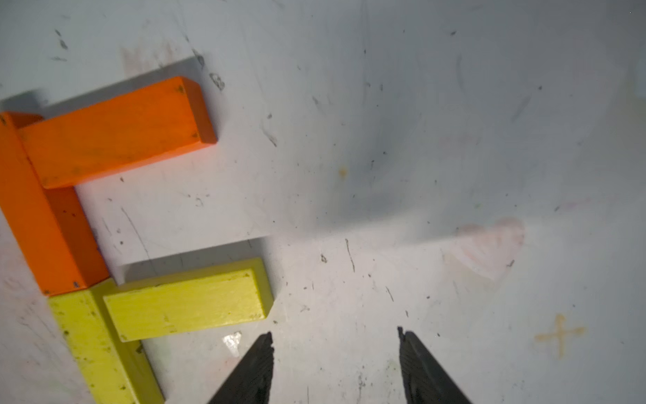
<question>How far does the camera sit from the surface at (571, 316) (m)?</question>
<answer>0.124m</answer>
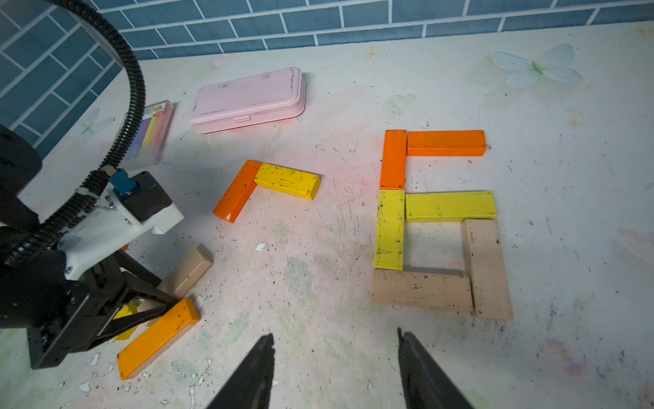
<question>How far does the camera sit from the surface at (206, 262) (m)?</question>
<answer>0.285m</answer>
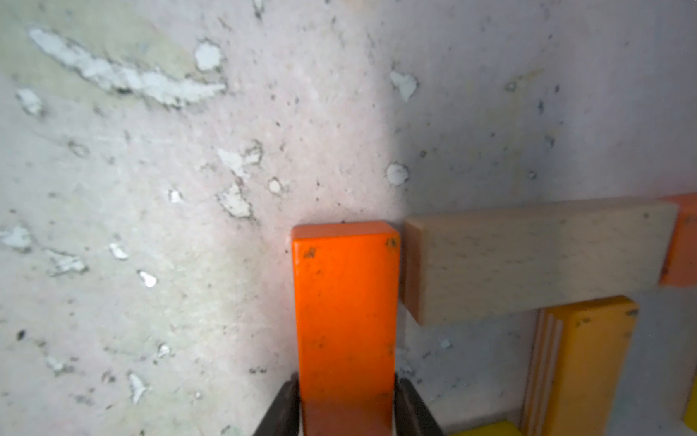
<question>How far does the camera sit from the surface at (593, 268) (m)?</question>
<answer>0.093m</answer>
